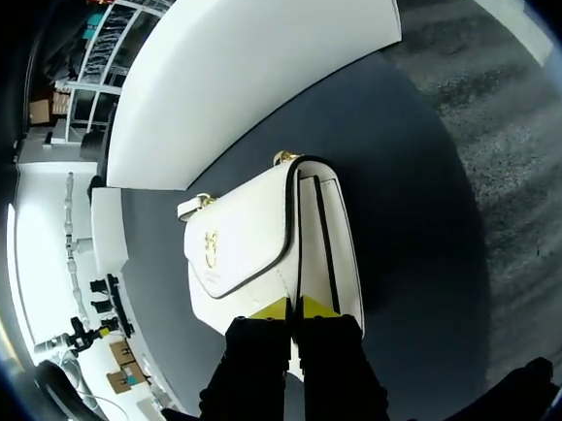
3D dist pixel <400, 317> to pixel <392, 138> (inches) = 6.3
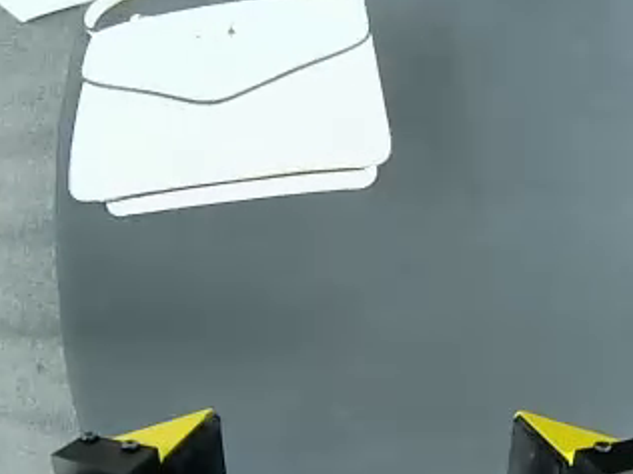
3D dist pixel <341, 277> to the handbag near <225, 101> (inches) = 5.7
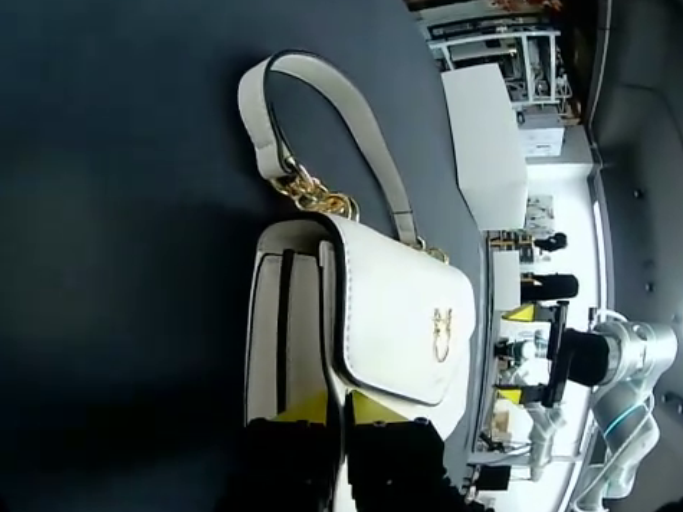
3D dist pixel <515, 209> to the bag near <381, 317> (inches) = 24.9
